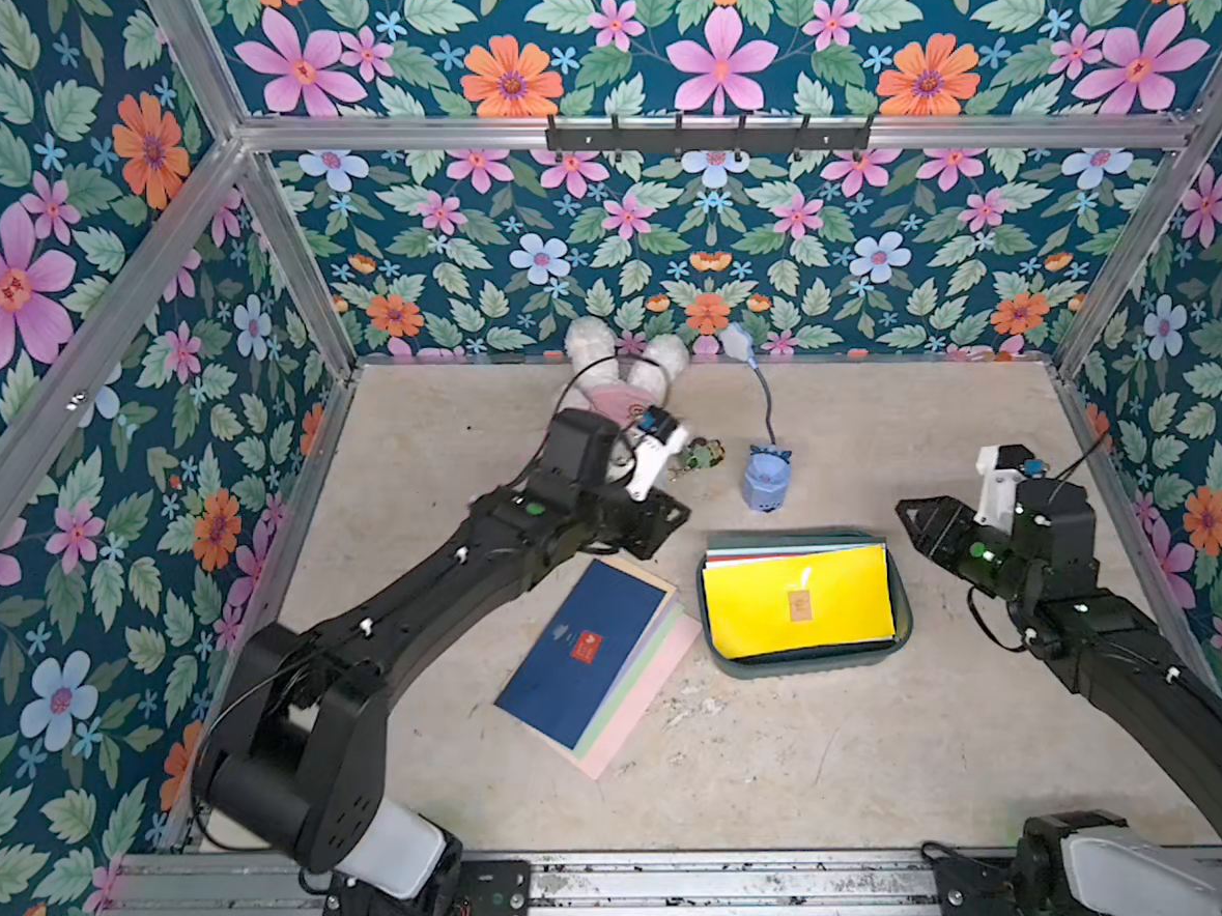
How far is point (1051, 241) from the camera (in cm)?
109.1
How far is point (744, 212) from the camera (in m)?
1.057
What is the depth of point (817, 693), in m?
0.891
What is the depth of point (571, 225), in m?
1.075
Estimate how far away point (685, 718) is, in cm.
87.3
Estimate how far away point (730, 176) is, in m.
1.018
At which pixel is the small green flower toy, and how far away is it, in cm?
(706, 455), 108.6 cm
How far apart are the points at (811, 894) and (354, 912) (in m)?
0.453
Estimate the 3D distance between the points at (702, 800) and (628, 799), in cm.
8.0
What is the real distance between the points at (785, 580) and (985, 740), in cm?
28.1
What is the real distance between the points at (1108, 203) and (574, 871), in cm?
107.6
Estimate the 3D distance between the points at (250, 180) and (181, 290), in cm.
18.1
